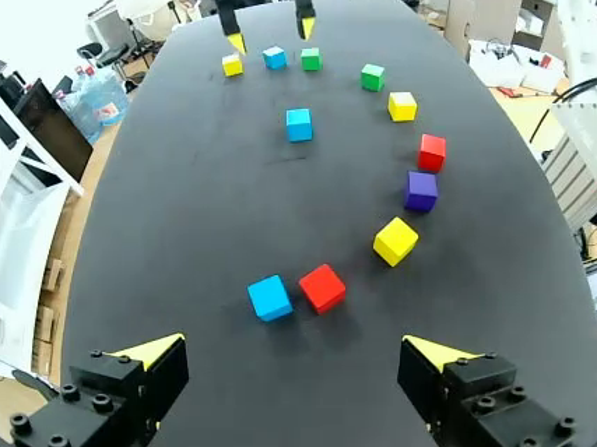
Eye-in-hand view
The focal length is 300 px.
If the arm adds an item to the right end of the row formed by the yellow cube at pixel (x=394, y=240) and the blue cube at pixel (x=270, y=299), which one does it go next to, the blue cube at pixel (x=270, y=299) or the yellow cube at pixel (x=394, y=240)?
The yellow cube.
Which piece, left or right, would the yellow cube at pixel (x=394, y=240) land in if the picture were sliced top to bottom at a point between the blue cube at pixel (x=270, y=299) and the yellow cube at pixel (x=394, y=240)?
Right.
